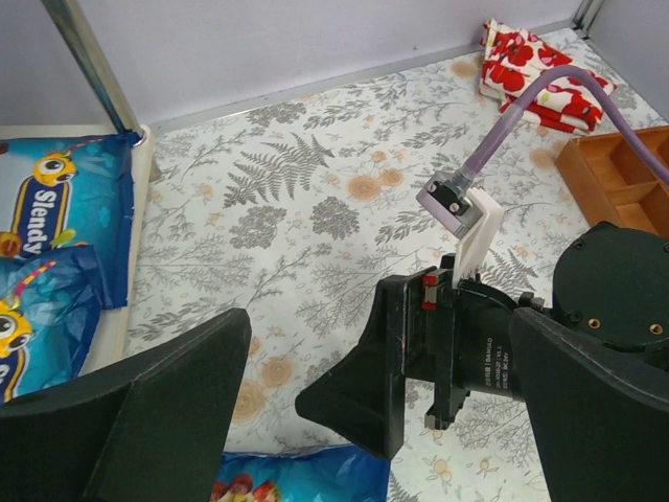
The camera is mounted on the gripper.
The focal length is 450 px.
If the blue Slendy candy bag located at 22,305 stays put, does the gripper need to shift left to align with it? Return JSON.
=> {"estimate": true}
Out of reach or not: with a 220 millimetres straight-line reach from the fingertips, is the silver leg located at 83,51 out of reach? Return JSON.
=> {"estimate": true}
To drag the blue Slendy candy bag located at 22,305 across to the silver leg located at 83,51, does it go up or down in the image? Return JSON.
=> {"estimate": "up"}
